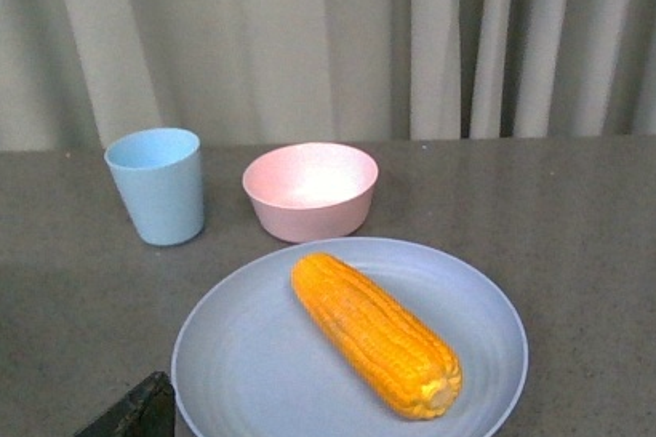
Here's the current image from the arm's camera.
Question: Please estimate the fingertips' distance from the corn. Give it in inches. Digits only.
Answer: 11.1

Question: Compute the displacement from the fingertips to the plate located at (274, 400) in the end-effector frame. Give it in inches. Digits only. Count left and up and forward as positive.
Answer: [+3.0, -8.4, +8.6]

